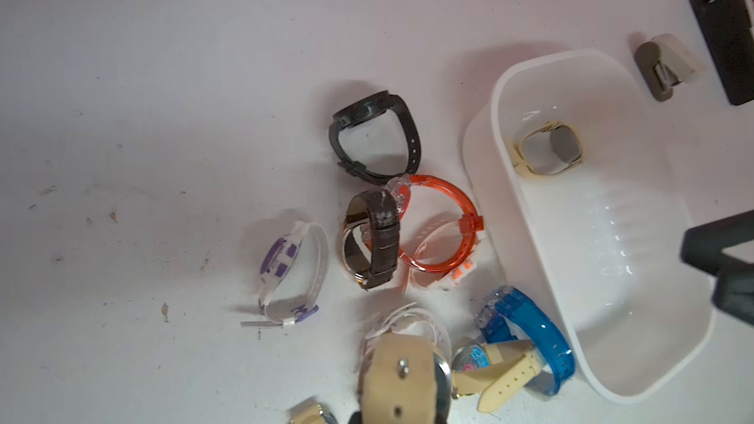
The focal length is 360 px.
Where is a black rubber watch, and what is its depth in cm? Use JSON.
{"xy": [372, 210], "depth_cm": 20.8}
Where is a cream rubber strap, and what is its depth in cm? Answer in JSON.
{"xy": [397, 400], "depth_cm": 7.1}
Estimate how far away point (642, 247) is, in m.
0.350
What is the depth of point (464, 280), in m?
0.294
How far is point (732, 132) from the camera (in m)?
0.459
